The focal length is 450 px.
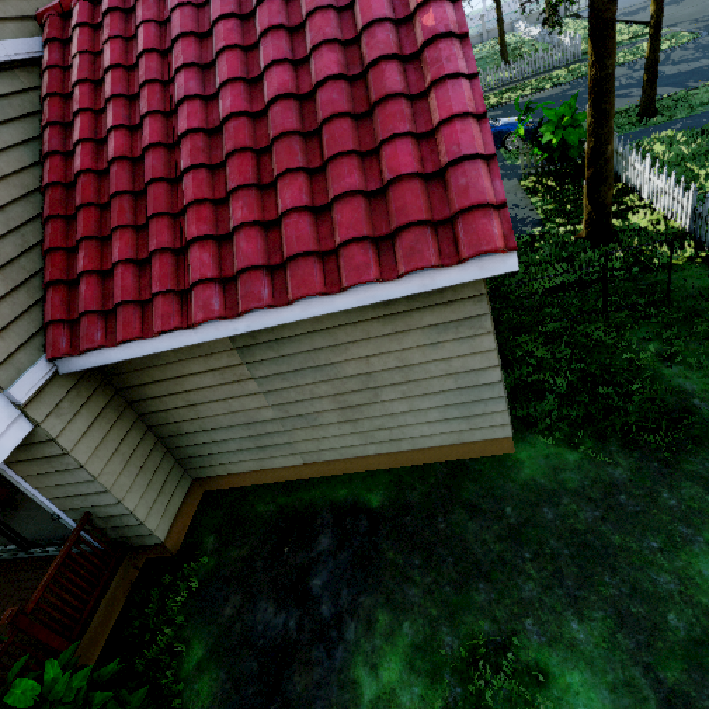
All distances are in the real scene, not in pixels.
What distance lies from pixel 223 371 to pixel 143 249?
5.64ft

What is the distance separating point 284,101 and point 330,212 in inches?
52.7

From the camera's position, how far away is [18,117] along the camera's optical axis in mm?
5520

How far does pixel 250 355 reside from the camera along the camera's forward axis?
554cm

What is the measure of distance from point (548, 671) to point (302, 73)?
6357mm

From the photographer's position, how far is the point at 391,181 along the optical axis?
163 inches

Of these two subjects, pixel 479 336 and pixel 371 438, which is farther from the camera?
pixel 371 438

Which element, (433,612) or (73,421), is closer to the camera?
(433,612)

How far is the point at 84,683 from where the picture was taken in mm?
4058

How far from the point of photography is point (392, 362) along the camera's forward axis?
211 inches

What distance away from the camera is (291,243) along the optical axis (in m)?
4.35

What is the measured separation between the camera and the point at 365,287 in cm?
421

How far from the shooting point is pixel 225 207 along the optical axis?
4761 mm

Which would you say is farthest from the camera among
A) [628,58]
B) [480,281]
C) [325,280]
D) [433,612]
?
[628,58]

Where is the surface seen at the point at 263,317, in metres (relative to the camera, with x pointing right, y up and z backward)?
(-0.93, 0.38, -4.56)

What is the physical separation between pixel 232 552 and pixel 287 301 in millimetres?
4033

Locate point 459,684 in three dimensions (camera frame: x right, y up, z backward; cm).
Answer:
(101, -317, -436)

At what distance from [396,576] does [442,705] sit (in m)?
1.33

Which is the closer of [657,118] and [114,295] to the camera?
[114,295]

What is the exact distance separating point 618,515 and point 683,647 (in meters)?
1.32

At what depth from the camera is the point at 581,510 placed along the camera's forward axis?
17.2ft

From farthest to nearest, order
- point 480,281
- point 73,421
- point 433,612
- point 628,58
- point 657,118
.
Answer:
point 628,58 → point 657,118 → point 73,421 → point 433,612 → point 480,281

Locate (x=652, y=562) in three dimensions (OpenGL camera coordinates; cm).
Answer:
(303, -211, -458)
